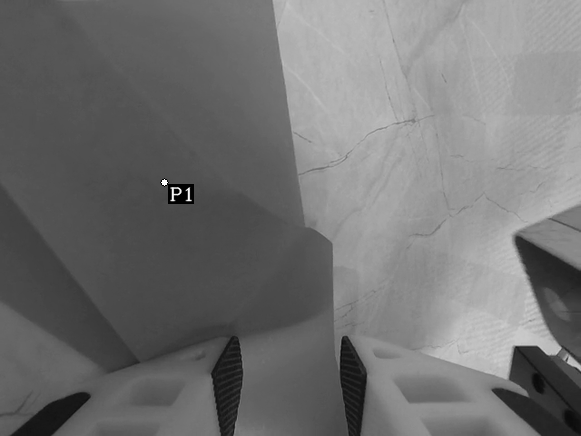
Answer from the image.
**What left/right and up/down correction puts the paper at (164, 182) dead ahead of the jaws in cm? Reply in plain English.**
Needs 2.5 cm left and 4.8 cm up to point at the paper at (164, 182).

